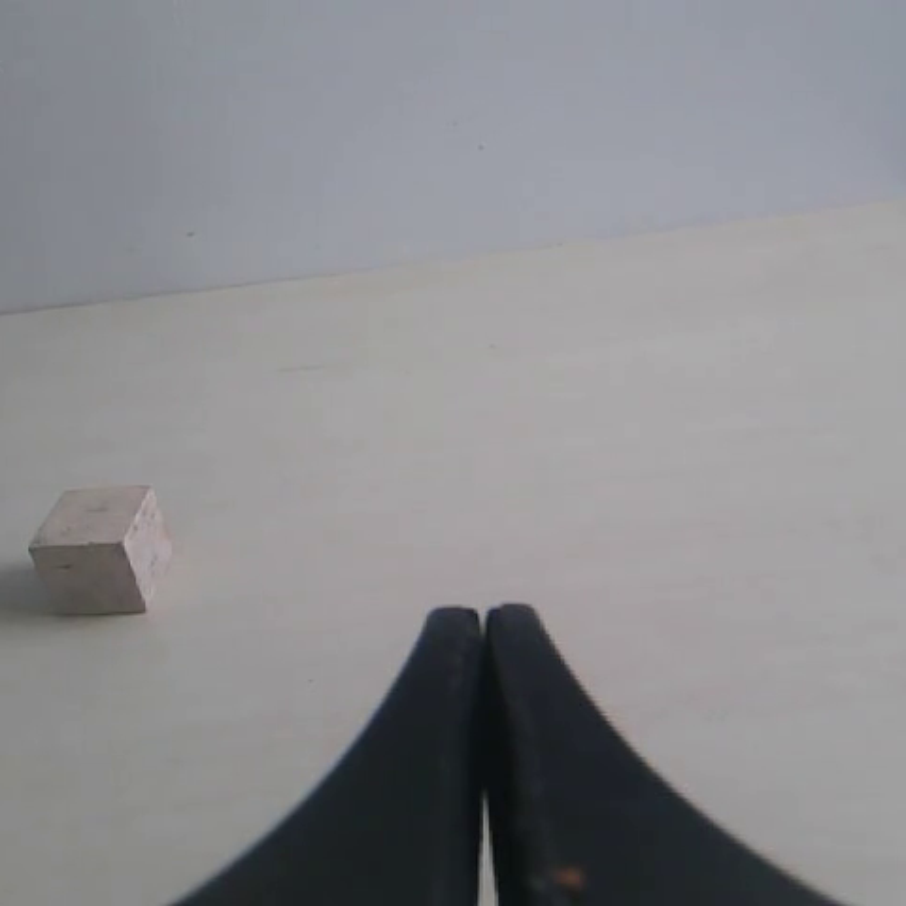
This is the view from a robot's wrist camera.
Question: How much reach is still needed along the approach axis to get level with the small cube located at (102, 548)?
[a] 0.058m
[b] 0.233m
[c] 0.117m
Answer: [b]

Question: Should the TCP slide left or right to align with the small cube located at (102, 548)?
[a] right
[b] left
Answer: [b]

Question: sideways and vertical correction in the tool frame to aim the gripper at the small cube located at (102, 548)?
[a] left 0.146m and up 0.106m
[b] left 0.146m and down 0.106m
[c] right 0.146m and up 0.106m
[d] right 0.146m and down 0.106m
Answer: [b]

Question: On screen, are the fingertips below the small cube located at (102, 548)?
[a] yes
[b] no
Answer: [a]

